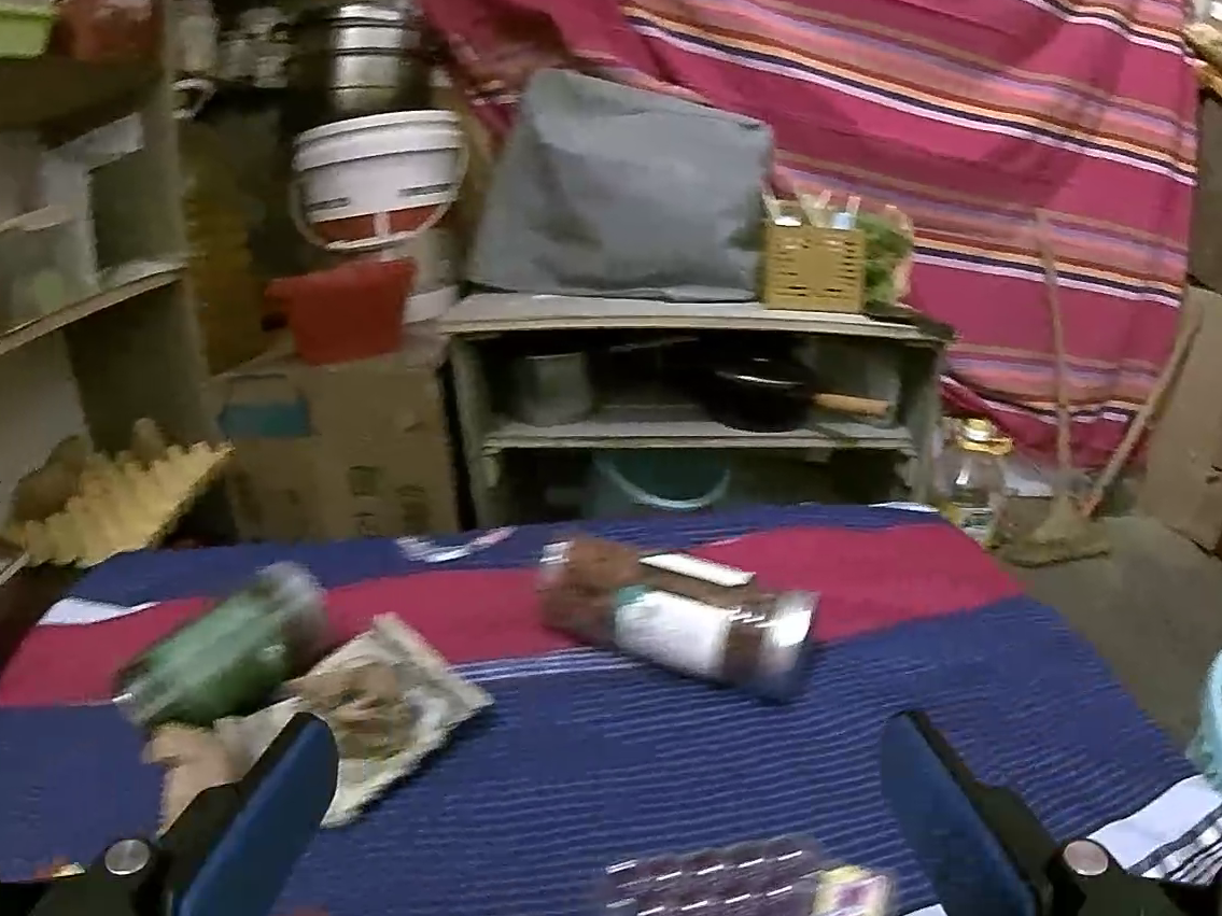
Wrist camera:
Prompt: How much distance separates the camera from the jar at <685, 612>? Answer in millimeters. Reply in plain English.
Response: I'd estimate 331 mm.

Prompt: i wonder if the jar at <685, 612> is wider than 100 mm
(yes/no)
Response: no

